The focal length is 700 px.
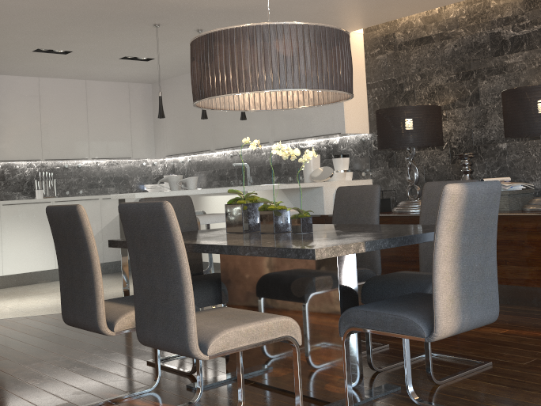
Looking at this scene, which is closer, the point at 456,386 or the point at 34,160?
the point at 456,386

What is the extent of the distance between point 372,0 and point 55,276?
5141mm

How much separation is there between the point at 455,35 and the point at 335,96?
324cm

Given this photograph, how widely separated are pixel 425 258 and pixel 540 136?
2054 mm

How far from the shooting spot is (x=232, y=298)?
3691 millimetres

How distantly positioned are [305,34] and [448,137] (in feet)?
11.7

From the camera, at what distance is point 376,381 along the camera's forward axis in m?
3.49

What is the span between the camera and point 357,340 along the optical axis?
10.3ft

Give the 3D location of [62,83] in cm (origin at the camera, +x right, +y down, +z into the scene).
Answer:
(-262, -151, 884)

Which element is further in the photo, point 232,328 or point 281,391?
point 281,391

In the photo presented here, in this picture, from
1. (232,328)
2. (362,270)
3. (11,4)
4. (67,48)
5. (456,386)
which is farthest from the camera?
(67,48)

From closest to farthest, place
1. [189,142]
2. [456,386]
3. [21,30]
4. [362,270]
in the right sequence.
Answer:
[456,386]
[362,270]
[21,30]
[189,142]

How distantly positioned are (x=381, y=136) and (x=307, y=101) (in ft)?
8.81

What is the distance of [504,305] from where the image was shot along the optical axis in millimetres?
5211

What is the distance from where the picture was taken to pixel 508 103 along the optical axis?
17.0 feet

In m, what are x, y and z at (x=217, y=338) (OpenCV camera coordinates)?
(-0.19, 0.48, 2.53)

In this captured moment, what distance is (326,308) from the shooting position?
10.3 feet

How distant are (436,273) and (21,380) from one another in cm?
258

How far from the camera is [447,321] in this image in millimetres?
2521

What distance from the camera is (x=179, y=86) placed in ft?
29.9

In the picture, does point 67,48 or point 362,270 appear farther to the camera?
point 67,48

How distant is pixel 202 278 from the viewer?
4.04m

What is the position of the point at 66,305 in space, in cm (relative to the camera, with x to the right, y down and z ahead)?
(-93, 46, 324)
